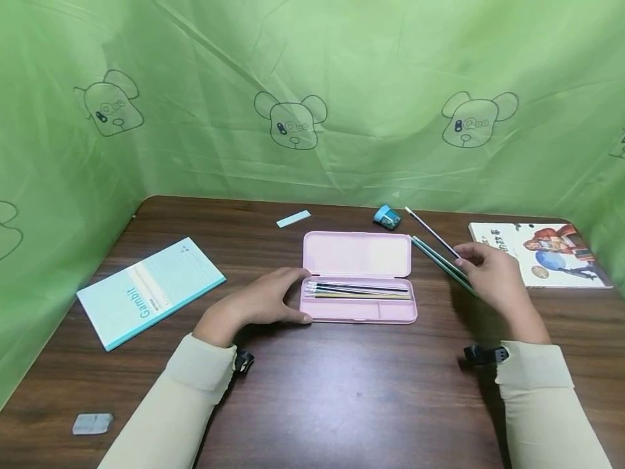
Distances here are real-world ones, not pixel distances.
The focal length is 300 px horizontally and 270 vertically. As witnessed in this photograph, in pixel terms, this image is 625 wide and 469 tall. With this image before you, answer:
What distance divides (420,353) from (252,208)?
1.564 ft

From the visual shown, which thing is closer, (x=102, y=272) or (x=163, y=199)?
(x=102, y=272)

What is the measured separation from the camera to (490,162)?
57.1 cm

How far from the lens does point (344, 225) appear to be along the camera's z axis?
660 mm

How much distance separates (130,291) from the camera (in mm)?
563

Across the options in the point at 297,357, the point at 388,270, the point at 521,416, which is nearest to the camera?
the point at 521,416

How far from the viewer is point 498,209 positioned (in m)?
0.695

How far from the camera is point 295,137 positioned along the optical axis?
55.1 centimetres

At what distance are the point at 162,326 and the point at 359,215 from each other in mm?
452

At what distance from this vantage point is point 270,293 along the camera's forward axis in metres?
0.449

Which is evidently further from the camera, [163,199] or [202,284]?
[163,199]

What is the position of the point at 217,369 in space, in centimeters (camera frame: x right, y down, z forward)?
(-11.5, 18.1, 37.5)

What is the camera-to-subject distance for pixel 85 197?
0.501 metres

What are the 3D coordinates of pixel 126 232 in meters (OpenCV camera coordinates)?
(-0.388, -0.004, 0.658)

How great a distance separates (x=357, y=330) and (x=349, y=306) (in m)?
0.046

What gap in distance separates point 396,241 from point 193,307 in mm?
387

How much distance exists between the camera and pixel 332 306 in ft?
1.717

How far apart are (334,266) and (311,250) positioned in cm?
5.5

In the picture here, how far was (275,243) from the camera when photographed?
24.45 inches

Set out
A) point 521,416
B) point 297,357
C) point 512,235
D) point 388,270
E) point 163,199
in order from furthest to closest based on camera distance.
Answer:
point 163,199 → point 512,235 → point 388,270 → point 297,357 → point 521,416

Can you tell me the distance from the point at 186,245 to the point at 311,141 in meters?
0.334

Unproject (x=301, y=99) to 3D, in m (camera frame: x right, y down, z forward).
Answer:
(-0.017, -0.242, 0.492)

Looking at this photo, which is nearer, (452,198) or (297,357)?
(297,357)
